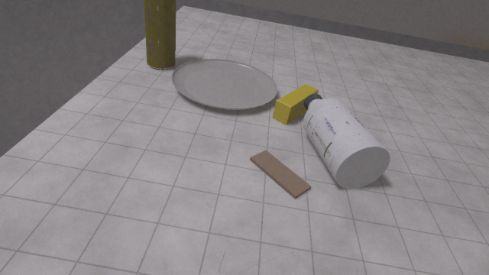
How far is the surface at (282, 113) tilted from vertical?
0 deg
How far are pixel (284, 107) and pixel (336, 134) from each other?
11.6 centimetres
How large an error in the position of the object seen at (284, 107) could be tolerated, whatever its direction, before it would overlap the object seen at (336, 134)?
0.5 centimetres
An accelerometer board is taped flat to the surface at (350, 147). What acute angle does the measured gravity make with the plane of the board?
49 deg
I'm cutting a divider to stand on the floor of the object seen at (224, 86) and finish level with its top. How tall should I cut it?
1.1 centimetres
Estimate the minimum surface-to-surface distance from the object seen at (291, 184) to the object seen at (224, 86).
9.1 centimetres
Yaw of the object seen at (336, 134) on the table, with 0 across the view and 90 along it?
78 deg
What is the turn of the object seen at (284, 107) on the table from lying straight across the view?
51 deg
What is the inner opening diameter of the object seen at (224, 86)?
18.7 centimetres
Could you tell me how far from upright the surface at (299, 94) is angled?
90 deg
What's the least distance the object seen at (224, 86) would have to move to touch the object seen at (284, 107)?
2.1 centimetres
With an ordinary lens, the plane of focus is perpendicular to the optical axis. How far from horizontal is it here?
54 deg
